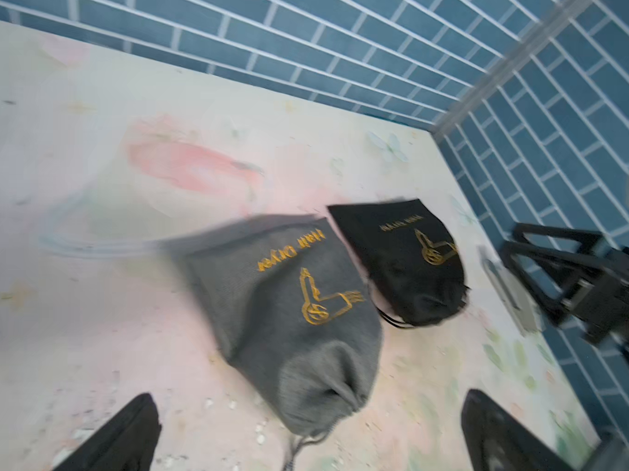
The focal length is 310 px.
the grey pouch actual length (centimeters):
24
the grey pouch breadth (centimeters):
17
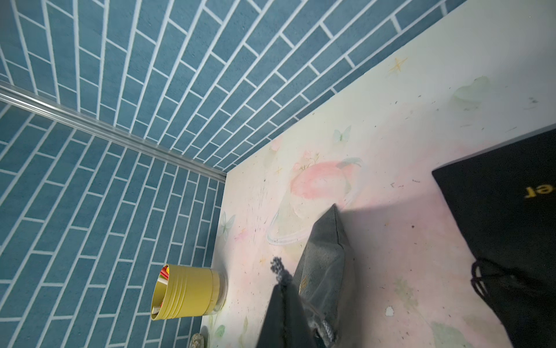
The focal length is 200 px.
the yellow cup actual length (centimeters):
18
